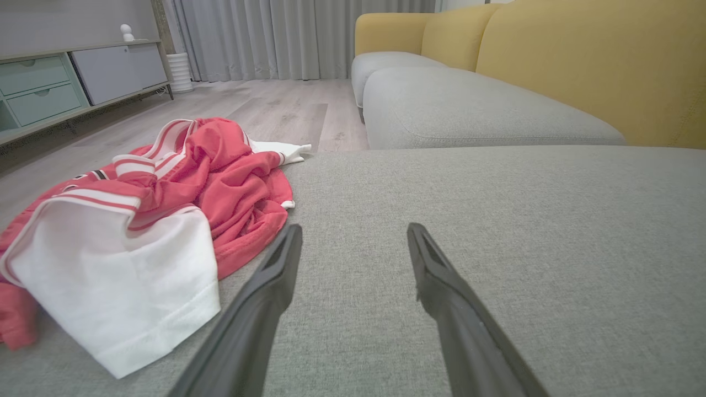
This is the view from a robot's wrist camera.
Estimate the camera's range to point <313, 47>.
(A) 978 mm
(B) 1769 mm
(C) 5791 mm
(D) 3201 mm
(D)
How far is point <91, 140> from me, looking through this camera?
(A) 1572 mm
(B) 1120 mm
(A)
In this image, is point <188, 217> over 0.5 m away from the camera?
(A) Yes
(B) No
(B)
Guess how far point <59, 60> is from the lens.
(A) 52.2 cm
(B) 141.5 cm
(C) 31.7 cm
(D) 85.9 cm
(B)
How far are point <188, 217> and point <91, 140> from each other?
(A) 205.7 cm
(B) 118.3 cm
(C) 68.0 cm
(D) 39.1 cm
(A)
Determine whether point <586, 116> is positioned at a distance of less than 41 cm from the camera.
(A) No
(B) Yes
(A)
